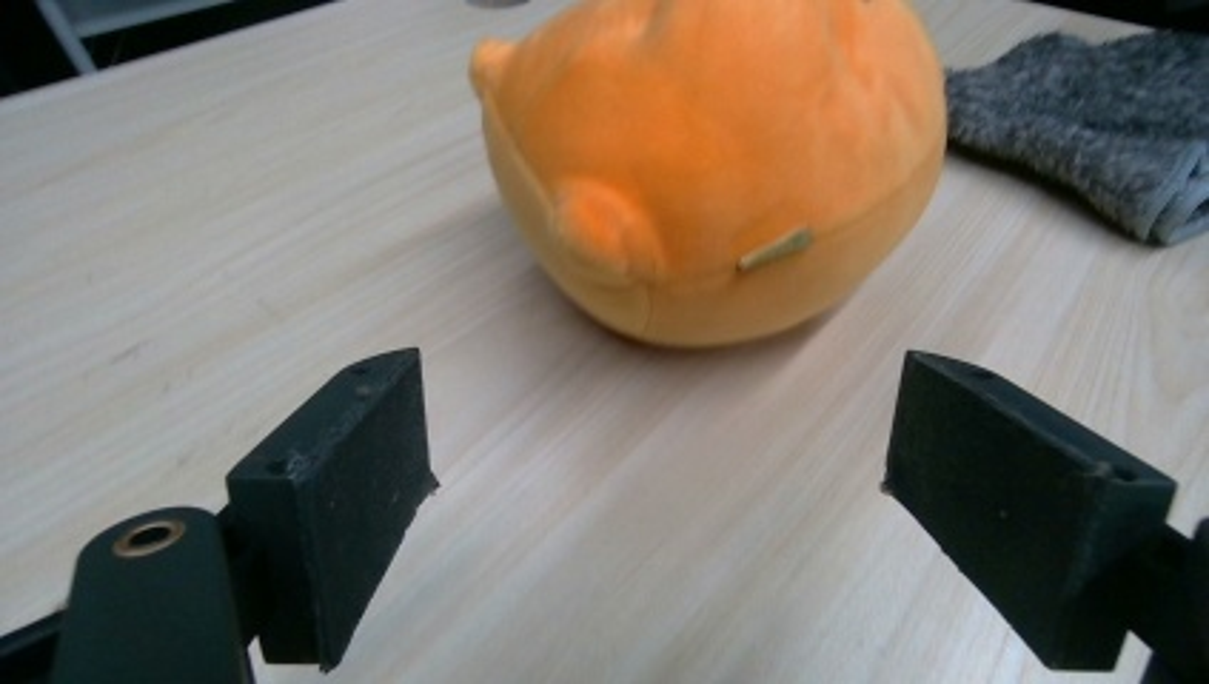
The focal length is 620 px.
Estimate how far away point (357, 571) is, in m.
0.074
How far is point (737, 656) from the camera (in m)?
0.149
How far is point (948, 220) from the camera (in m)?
0.267
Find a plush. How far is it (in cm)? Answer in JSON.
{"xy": [714, 158], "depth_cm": 14.7}
